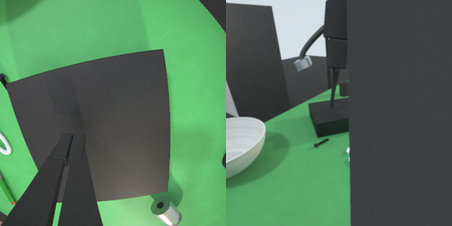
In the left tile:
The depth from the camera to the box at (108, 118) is 124 mm.
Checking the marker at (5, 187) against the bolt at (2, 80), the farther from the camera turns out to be the marker.
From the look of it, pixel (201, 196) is 224 mm from the camera.
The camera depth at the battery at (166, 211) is 186 mm.
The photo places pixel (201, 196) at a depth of 225 mm.
